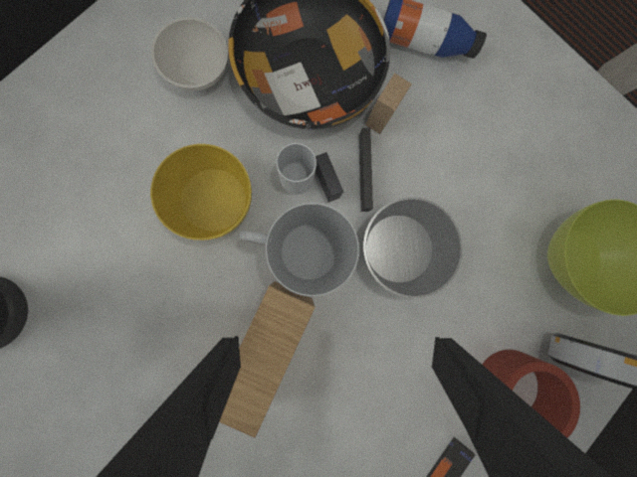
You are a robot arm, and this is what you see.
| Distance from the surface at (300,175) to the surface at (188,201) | 0.146 m |
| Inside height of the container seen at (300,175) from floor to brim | 0.058 m |
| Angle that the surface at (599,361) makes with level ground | 44 deg |
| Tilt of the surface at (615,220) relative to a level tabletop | 60 deg |
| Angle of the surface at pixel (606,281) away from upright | 39 deg |
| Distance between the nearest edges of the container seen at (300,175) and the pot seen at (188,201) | 0.034 m |
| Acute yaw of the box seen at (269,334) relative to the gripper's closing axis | 65 deg |
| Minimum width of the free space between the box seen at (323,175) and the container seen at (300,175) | 0.004 m |
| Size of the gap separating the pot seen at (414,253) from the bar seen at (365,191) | 0.010 m |
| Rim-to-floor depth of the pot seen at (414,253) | 0.047 m |
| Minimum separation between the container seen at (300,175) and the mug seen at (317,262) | 0.035 m |
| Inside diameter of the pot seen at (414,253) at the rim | 0.112 m |
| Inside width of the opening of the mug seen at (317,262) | 0.085 m |
